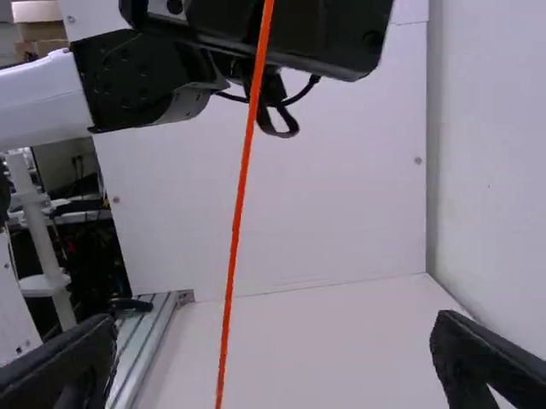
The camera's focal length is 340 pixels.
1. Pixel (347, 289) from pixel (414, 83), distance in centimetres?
51.9
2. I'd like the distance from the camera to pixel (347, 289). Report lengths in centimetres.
85.5
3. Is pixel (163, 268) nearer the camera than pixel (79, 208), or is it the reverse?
pixel (163, 268)
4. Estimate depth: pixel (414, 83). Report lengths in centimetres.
75.6
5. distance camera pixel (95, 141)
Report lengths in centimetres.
76.1
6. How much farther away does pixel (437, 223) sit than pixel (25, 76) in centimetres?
61.9
